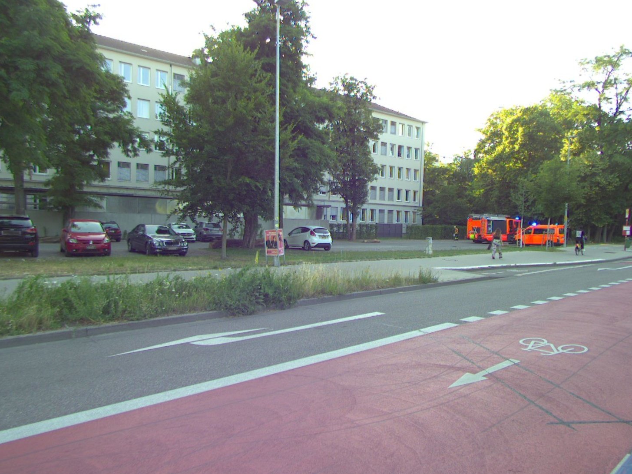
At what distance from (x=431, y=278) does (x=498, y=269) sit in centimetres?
657

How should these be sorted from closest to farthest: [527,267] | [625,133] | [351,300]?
[351,300] < [527,267] < [625,133]

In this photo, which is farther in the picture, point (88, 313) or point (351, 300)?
point (351, 300)

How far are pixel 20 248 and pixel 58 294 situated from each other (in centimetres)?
1218

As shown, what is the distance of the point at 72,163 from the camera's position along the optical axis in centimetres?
2777

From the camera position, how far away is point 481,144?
73.1 metres

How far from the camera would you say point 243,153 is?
1724 cm

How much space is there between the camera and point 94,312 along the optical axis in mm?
6597

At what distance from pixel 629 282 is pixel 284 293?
427 inches

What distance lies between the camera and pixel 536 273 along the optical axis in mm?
16102

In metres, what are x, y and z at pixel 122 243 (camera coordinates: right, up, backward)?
(-12.11, -0.41, -26.60)

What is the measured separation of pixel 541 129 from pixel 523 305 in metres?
58.1

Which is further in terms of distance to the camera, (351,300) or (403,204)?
(403,204)

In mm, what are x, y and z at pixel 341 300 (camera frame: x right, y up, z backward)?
(547, -1352, -9513)

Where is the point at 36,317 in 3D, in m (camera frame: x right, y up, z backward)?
(-4.18, -1.16, -6.33)

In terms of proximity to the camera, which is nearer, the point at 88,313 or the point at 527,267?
the point at 88,313

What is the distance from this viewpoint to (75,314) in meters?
6.63

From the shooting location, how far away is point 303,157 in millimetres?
23471

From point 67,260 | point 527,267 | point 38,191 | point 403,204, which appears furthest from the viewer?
point 403,204

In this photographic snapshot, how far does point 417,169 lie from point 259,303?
63.8 m

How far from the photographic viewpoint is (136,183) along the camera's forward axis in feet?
143

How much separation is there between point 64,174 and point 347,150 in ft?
83.1

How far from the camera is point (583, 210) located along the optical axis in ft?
162
